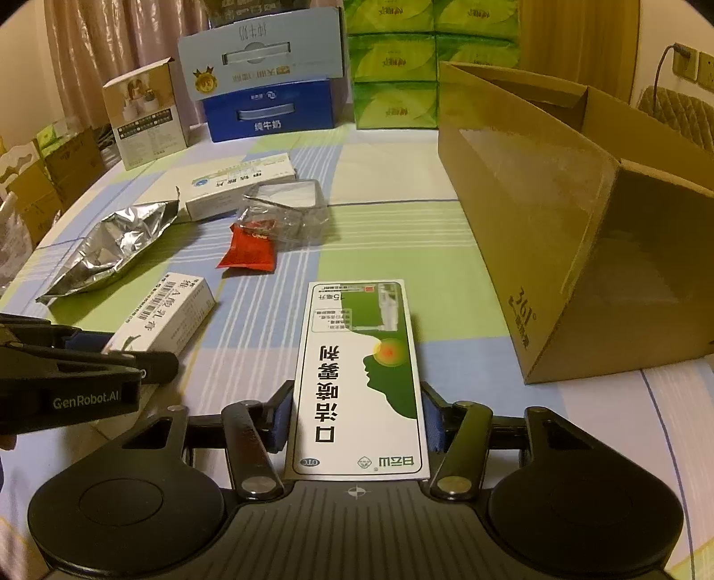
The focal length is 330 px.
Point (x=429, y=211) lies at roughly 29.0 cm from the camera.
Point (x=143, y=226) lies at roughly 26.3 cm from the camera.
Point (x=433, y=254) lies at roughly 24.7 cm from the camera.
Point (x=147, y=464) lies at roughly 5.5 cm from the camera.
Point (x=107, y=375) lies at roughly 10.7 cm from the camera.
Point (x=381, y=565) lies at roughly 3.9 cm from the camera.
